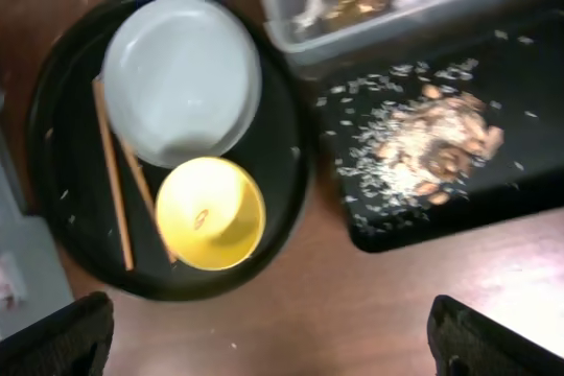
Question: Is the fingertip distance to the round tray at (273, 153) shorter than 670 mm? (Y/N)
Answer: Y

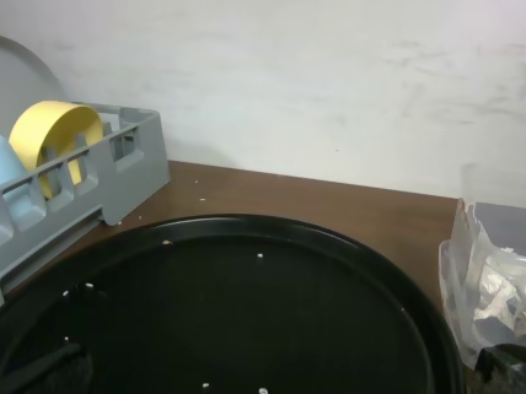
Question: Is the fingertip distance to the round tray at (263, 336) shorter than 160 mm? (Y/N)
Answer: N

